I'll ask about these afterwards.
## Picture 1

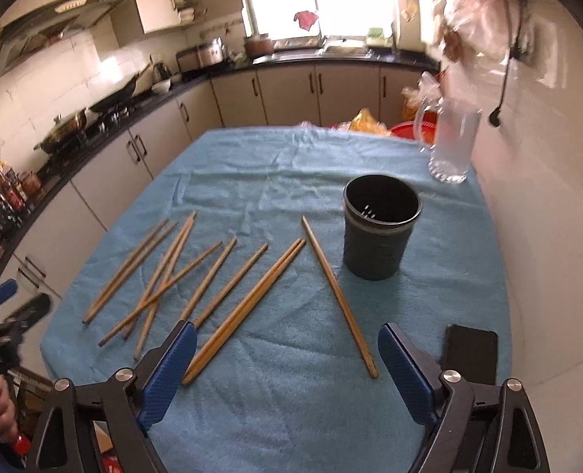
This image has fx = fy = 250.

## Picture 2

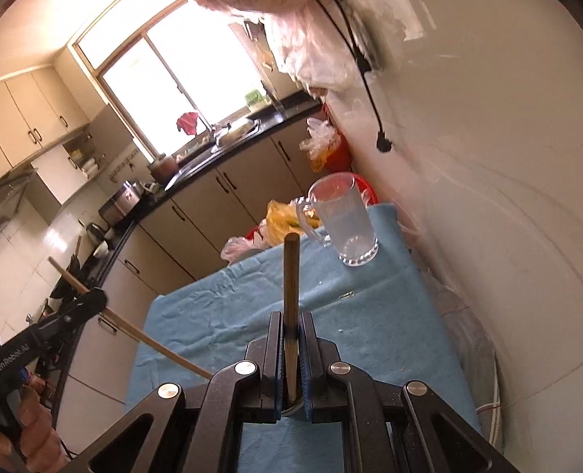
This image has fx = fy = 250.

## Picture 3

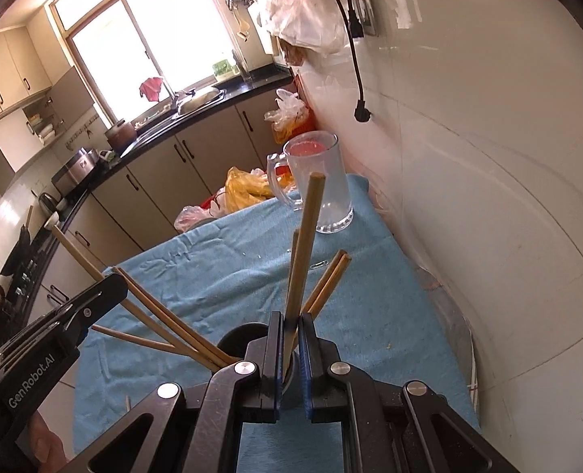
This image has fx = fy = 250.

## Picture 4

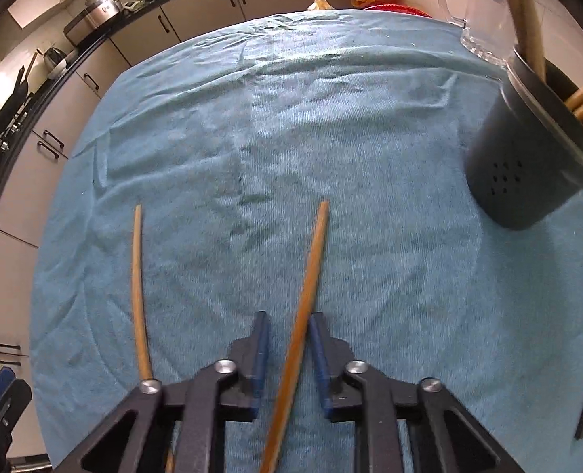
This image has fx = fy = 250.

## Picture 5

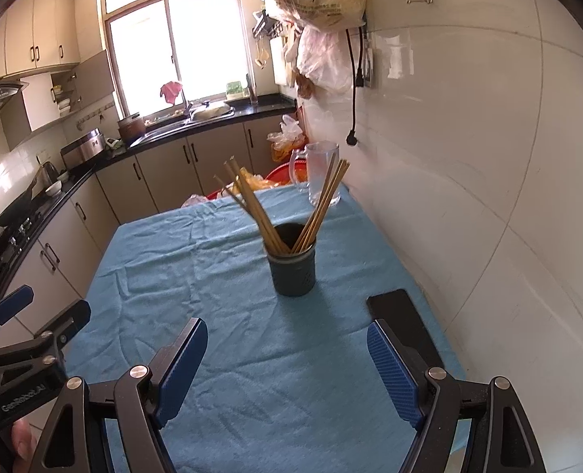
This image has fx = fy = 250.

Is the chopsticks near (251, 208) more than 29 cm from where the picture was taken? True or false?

true

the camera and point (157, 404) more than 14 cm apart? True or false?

false

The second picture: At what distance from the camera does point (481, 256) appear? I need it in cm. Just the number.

31.5

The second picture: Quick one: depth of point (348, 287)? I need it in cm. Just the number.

41.2

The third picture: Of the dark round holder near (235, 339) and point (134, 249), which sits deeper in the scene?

point (134, 249)

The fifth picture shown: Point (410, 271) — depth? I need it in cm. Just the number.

62.0

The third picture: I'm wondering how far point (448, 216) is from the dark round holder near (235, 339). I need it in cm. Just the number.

37.8

